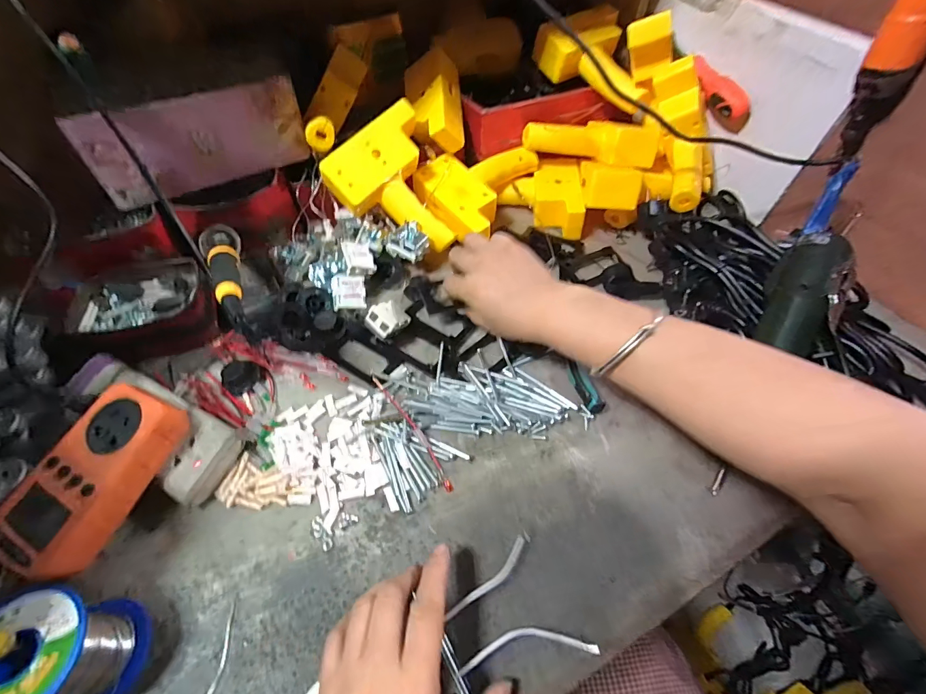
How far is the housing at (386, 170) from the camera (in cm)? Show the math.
Opposite edges: (358, 131), (448, 248)
Actual span ≈ 17.1 cm
Span in pixels = √((448 - 358)² + (248 - 131)²) = 148 px
Focal length ≈ 400 px
Depth = focal length · actual span / span in pixels = 400 · 17.1 / 148 = 46.2 cm
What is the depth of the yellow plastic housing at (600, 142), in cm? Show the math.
Opposite edges: (522, 133), (658, 149)
Actual span ≈ 17.4 cm
Span in pixels = √((658 - 522)² + (149 - 133)²) = 137 px
Depth = focal length · actual span / span in pixels = 400 · 17.4 / 137 = 50.8 cm
